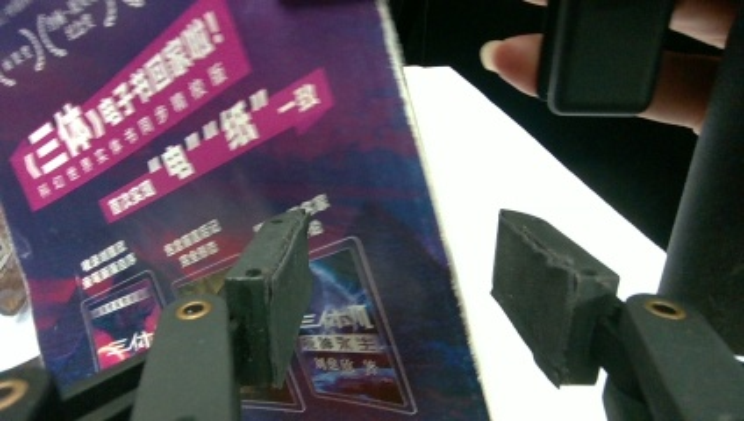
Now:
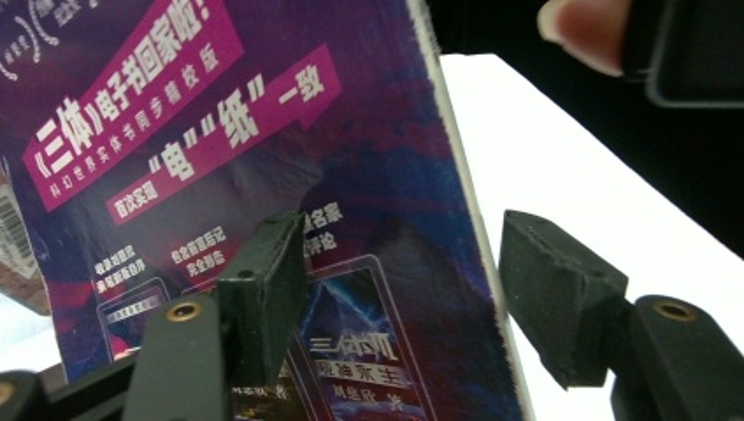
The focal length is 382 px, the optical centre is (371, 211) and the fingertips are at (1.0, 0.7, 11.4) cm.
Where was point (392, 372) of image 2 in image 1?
[368, 340]
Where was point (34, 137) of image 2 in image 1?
[25, 140]
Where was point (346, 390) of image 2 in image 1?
[327, 361]
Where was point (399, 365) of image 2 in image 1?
[374, 333]
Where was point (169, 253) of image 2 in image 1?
[162, 246]
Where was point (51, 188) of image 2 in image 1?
[40, 188]
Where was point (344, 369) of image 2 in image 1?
[326, 342]
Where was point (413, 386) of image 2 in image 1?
[385, 350]
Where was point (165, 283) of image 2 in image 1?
[156, 275]
